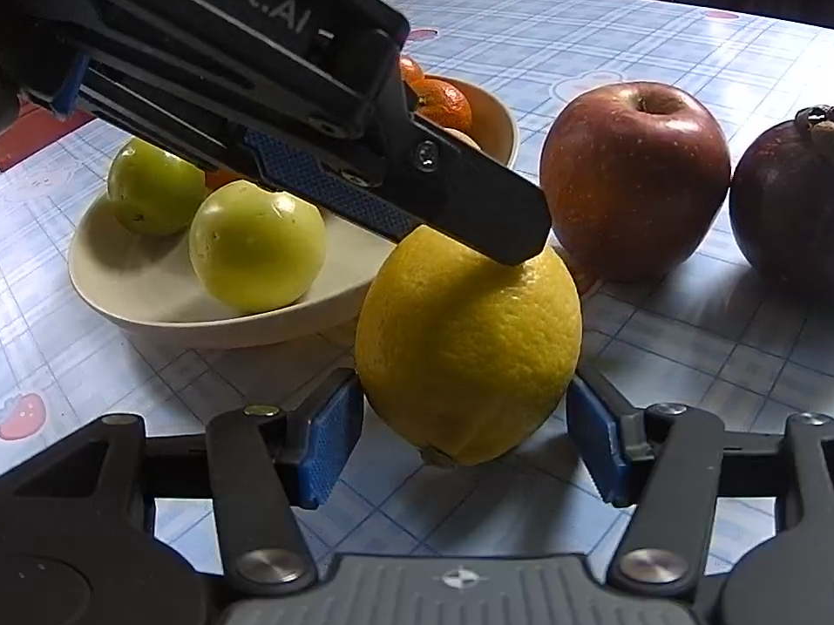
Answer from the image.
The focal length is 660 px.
[request] Is it false that the red apple near (637, 165) is closer to the camera than the lemon near (467, 345)?
[reply] yes
[request] To make the lemon near (467, 345) bump the red apple near (637, 165) by a sideways shove, should the shove go rightward or leftward, as the camera sees it?
[reply] rightward
[request] Which direction should the red apple near (637, 165) be pushed, away from the camera or toward the camera, so it ends up the same distance from the lens as the lemon near (467, 345)?
[reply] toward the camera
[request] If the robot clears objects from right to left in the image, which does it pick first, the lemon near (467, 345) or the red apple near (637, 165)?
[reply] the red apple
